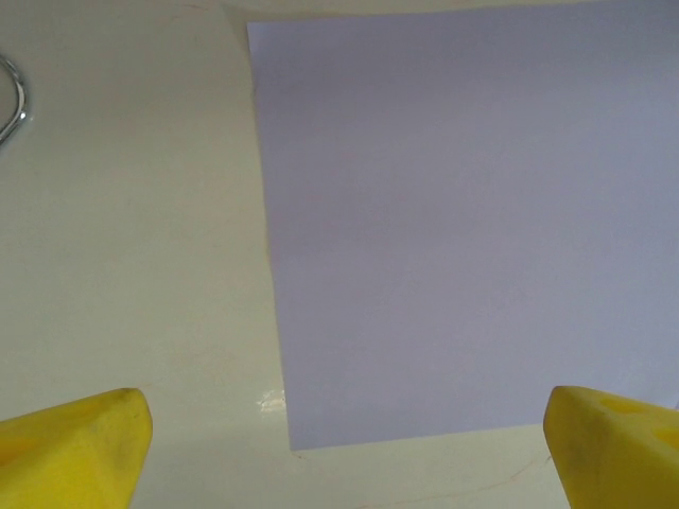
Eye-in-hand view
From where the picture was taken, the paper at pixel column 470, row 164 is about 7.5 inches away.
To bring the jaws onto the paper at pixel column 470, row 164 vertically in the wrist view, the gripper should travel 1.0 inches up.
To center on the paper at pixel column 470, row 164, the arm must translate right.
